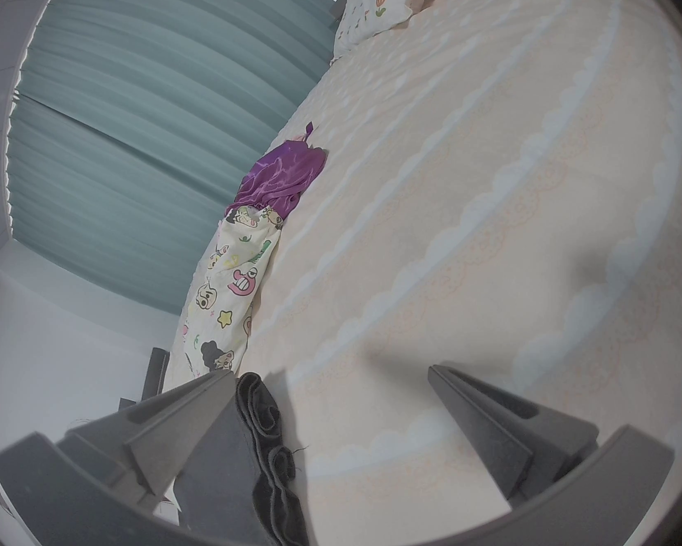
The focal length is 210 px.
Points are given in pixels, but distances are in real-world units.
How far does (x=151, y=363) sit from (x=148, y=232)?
1372 millimetres

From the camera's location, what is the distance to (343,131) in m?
0.299

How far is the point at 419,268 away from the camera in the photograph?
4.99 inches

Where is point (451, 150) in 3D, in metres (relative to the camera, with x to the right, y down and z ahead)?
(0.084, -0.090, 0.135)

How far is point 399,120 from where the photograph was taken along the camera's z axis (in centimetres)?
19.8

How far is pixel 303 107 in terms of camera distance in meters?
0.758

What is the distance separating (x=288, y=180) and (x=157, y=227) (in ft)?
6.051

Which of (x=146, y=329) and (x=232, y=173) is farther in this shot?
(x=146, y=329)

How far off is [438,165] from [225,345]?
0.298 metres

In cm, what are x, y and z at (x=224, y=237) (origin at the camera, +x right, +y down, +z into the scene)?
(-17.7, -5.3, 29.5)

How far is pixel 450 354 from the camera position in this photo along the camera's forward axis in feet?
0.312

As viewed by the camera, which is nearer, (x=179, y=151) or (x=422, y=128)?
(x=422, y=128)

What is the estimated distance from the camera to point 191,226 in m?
1.499

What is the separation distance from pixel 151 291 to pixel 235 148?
5.955ft

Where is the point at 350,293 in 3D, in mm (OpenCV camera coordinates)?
(7, 16, 162)

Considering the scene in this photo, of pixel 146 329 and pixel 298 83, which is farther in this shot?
pixel 146 329

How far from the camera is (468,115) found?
5.19 inches

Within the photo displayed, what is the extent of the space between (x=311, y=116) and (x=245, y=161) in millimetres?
1032

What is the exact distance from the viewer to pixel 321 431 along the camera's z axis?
0.421 ft

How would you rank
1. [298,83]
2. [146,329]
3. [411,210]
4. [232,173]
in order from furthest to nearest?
[146,329] → [232,173] → [298,83] → [411,210]

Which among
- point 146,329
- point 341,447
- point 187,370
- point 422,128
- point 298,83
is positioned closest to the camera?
point 341,447

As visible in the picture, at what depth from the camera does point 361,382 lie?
0.125 metres

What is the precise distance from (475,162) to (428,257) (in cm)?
7.4
